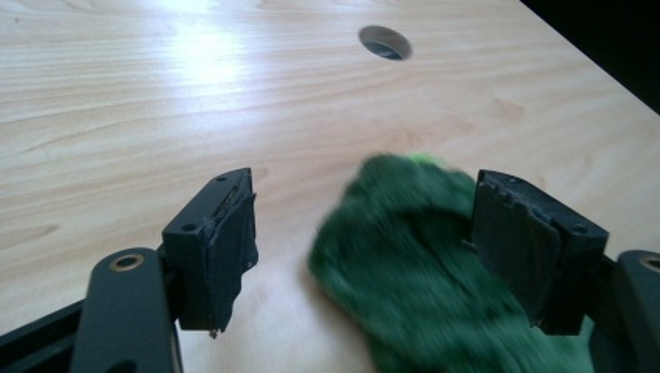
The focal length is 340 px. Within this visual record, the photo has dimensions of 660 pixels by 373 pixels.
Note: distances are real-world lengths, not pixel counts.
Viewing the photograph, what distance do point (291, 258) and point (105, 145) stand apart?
0.12 metres

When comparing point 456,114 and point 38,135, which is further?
point 456,114

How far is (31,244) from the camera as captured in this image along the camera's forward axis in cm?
14.0

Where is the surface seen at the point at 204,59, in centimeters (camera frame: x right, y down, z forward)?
(-8.5, -8.7, 23.0)

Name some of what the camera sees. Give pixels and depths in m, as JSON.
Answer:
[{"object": "green garment", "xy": [413, 263], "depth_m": 0.160}]

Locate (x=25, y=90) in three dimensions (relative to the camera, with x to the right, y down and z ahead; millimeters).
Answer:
(-164, -52, 182)

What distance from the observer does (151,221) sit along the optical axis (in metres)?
0.16

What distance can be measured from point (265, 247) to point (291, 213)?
0.02 meters

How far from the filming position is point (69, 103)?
7.25 inches

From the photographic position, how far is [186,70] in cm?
22.0

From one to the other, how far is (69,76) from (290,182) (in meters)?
0.14

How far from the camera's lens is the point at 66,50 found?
0.20m

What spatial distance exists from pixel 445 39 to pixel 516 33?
0.11m

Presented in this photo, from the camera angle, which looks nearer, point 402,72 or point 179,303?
point 179,303

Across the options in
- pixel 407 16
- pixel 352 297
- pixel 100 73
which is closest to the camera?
pixel 352 297

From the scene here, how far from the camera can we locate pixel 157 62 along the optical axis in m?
0.22

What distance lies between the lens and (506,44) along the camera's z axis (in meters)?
0.35

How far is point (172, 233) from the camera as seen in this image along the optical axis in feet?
0.22
